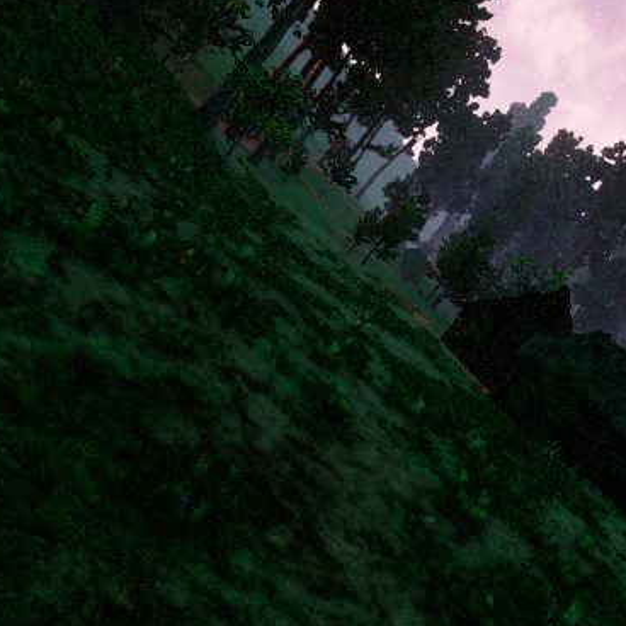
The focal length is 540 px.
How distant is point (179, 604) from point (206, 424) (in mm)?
2641

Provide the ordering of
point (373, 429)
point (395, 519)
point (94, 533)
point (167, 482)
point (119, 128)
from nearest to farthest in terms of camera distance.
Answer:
point (94, 533) → point (167, 482) → point (395, 519) → point (373, 429) → point (119, 128)

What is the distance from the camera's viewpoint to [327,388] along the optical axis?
33.3 ft

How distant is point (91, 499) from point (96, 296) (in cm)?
374

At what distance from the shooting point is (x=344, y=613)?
512 centimetres

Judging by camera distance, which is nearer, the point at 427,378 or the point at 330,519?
the point at 330,519

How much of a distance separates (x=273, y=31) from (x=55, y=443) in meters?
30.4

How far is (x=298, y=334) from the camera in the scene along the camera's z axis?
39.4 ft

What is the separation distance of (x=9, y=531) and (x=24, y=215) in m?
5.72

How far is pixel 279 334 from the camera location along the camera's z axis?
1129 centimetres

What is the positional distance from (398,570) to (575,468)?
61.2 feet

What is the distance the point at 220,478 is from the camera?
17.5 feet

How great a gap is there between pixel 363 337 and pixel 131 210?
7.84 metres

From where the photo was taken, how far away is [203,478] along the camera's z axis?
529cm

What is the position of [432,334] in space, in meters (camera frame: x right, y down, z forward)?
(6.90, 1.17, 30.25)

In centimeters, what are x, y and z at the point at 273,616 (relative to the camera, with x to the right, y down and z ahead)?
(-28, 235, 441)

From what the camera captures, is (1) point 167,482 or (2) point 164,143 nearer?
(1) point 167,482

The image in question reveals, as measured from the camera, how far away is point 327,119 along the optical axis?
62.4 meters

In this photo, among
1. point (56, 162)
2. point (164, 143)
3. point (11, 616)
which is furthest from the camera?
point (164, 143)

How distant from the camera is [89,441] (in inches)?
191

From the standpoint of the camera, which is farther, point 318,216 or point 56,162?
point 318,216

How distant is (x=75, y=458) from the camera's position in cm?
454

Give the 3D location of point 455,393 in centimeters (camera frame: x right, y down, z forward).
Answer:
(534, 298, 1980)
